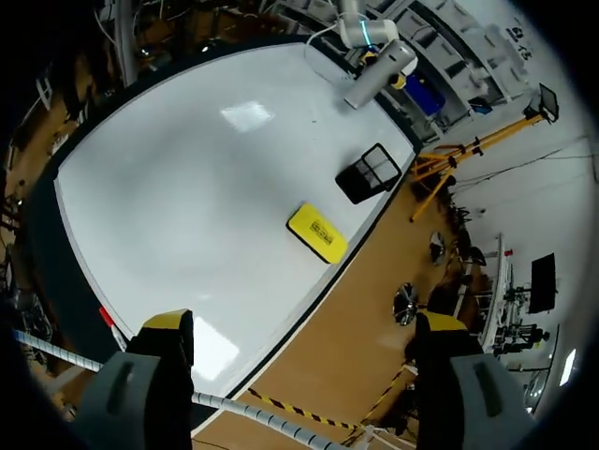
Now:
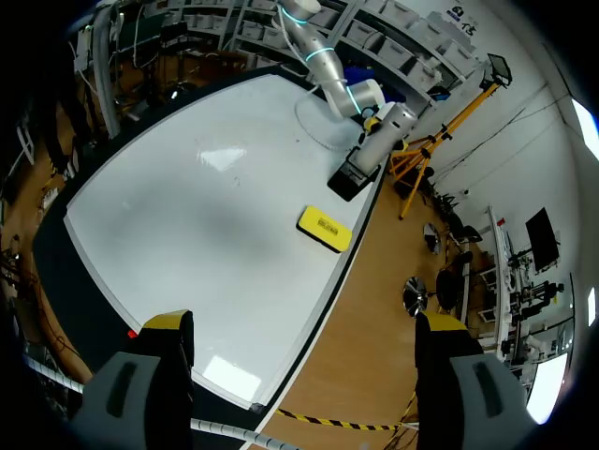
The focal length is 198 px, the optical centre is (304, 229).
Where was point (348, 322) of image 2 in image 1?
[333, 314]
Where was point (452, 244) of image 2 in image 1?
[455, 259]
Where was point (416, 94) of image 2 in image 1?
[456, 99]
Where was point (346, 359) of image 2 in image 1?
[322, 350]
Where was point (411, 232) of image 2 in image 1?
[418, 236]
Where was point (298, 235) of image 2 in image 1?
[287, 235]
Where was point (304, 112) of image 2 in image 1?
[329, 91]
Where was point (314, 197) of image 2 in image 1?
[315, 192]
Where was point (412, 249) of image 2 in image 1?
[415, 255]
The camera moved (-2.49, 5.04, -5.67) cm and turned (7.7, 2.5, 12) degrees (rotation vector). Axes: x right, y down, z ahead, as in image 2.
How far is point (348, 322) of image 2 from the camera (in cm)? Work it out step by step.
Match in image 1: (333, 314)
Lens distortion: too large to triangulate
Depth by eye ~ 117.4 cm
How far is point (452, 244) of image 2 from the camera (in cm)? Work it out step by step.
Match in image 1: (455, 259)
Lens distortion: too large to triangulate
Depth by eye ~ 206.3 cm
